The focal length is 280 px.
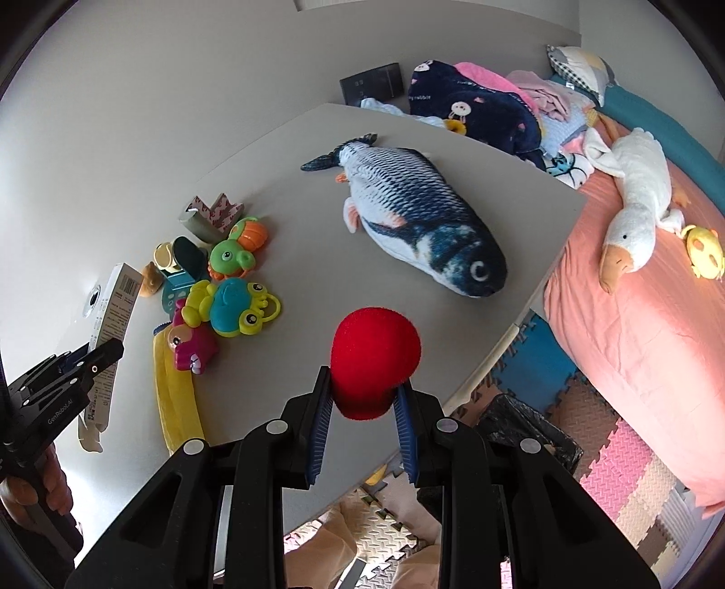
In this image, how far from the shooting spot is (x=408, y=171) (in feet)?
0.635

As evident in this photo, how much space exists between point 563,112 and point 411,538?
51.33 inches

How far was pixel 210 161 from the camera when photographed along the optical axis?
1.261ft

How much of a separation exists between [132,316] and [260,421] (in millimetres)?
242

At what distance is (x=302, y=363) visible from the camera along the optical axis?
0.193 meters

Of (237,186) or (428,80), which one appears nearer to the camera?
(237,186)

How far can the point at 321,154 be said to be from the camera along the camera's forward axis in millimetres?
329

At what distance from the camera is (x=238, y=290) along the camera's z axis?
0.660 ft

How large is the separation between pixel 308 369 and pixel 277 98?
0.475 meters

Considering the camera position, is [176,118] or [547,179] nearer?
[547,179]

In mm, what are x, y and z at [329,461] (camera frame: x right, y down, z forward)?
(-21, 100, 156)

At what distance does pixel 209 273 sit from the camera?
0.259 meters

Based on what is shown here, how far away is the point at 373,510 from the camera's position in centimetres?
68.1

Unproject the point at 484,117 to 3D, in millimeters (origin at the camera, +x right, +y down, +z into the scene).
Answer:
(222, -343, 387)

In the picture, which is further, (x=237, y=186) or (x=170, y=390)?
(x=237, y=186)

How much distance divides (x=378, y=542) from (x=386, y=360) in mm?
886

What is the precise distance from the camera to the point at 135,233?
35.5cm

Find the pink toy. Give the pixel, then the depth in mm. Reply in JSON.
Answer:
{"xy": [190, 347], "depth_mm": 180}
